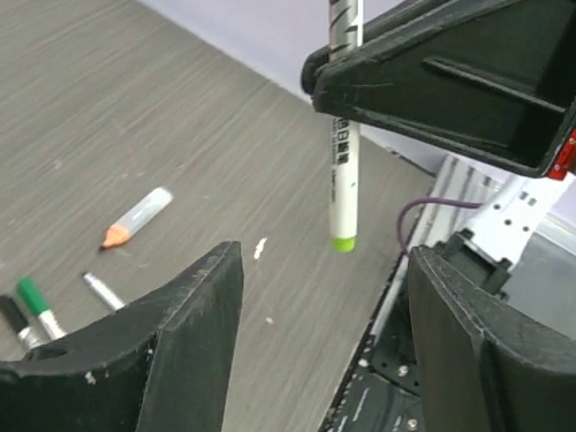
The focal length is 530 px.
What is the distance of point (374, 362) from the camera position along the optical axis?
1.869ft

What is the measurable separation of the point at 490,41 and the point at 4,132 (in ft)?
1.99

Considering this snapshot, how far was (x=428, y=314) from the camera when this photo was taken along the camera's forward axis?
11.2 centimetres

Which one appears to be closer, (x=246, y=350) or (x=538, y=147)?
(x=538, y=147)

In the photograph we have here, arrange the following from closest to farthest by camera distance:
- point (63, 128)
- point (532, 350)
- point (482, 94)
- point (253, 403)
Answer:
point (532, 350), point (482, 94), point (253, 403), point (63, 128)

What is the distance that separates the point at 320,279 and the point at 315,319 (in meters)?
0.05

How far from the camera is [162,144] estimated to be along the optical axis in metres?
0.68

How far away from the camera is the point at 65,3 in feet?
2.59

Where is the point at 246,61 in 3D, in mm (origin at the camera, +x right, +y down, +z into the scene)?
(-64, -245, 832)

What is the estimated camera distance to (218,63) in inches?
31.75

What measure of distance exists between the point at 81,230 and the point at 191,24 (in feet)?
1.40

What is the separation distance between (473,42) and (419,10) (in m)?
0.02

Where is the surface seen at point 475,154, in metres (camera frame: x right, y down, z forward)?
(0.063, -0.021, 0.171)

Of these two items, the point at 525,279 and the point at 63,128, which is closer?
the point at 63,128

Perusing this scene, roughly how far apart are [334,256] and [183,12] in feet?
1.60

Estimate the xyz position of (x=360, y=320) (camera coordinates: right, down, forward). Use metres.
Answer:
(0.083, 0.120, 0.604)

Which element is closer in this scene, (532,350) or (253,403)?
(532,350)

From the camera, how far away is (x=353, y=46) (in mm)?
158

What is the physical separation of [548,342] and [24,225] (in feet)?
1.88

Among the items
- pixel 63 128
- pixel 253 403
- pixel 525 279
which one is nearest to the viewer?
pixel 253 403

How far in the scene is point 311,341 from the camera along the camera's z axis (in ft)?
1.88

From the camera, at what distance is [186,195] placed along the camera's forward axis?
641mm

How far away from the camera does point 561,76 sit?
161 mm
